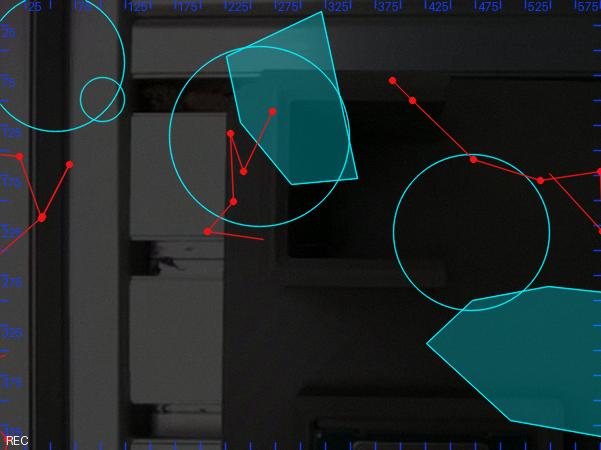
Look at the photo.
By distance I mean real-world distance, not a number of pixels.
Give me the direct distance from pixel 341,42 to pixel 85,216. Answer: Around 0.076m.
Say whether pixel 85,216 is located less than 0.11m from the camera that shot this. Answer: No.
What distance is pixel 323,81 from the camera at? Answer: Around 0.131m.
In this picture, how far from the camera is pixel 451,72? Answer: Around 0.172m.
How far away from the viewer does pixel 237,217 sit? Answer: Around 0.171m.
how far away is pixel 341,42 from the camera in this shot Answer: Around 0.176m.
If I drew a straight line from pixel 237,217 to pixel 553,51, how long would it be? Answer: Around 0.086m.
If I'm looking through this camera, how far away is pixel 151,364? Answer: Around 0.177m.
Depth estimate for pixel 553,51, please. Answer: Around 0.169m.
